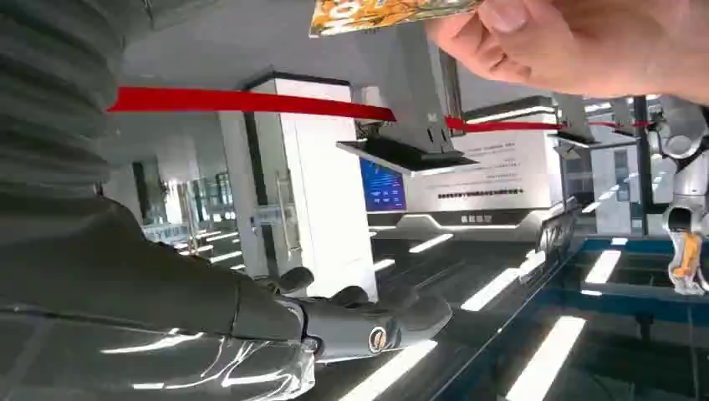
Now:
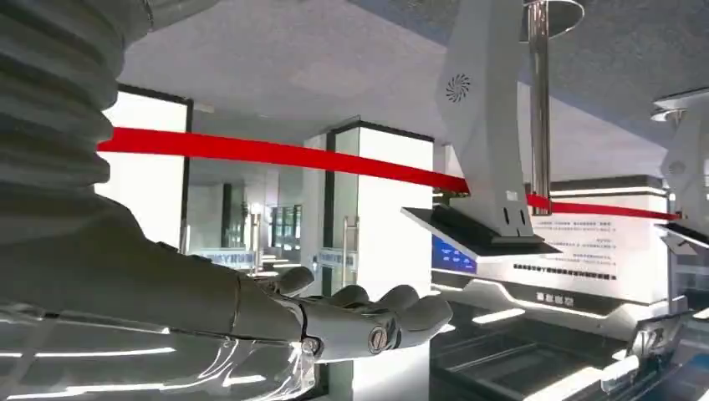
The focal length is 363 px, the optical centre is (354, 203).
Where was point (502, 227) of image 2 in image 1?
[427, 146]
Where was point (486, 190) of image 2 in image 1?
[410, 115]
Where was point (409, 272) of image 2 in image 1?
[346, 216]
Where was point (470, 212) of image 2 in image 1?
[398, 137]
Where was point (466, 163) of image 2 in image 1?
[390, 92]
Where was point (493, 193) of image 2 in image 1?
[416, 116]
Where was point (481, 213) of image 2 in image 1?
[408, 136]
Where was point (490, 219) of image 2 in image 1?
[416, 140]
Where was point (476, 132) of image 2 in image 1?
[394, 61]
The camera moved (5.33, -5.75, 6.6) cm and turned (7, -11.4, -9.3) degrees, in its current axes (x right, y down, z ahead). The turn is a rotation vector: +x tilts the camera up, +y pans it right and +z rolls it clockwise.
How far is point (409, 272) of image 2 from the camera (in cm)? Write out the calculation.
In image 1: (346, 216)
Lens distortion: small
Without the rotation = (346, 216) rotated by (-7, 11.4, 9.3) degrees = (413, 266)
Disparity in y = 266 − 272 = -6 px, too small to triangulate
Depth ≈ 347.4 cm
